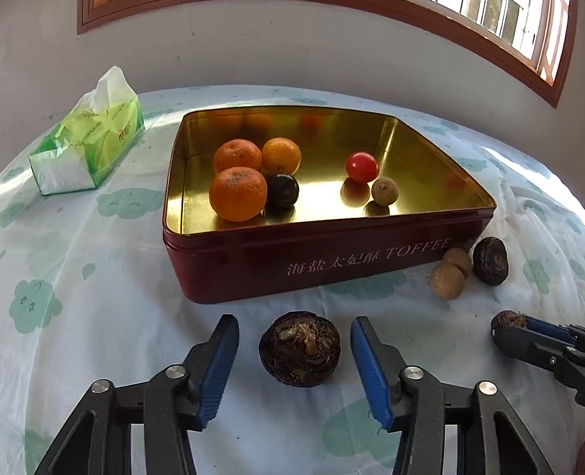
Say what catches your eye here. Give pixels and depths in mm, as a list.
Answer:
- tin (327,258): 139 mm
- cloth (78,348): 103 mm
- chestnut (300,349): 105 mm

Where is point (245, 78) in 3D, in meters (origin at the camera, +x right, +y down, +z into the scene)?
(-0.116, -0.399, 0.569)

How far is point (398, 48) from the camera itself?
0.499 meters

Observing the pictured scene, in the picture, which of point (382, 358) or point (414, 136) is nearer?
point (382, 358)

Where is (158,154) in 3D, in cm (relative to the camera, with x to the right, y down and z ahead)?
(-14.7, -9.3, 25.5)

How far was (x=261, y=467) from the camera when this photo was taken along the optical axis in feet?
0.268

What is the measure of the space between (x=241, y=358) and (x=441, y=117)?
2.589 feet

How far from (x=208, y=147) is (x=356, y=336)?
0.229m

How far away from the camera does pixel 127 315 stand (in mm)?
125

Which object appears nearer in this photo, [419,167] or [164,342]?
[164,342]

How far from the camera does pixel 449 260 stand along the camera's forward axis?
0.161m

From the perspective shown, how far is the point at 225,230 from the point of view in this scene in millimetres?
110

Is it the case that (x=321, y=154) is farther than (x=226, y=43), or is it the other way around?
(x=226, y=43)

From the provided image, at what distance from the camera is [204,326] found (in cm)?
12.9

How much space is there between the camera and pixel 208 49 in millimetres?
508

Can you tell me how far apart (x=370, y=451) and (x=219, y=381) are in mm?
79

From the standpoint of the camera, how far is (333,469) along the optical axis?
8.3 cm

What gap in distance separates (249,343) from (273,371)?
0.024 m
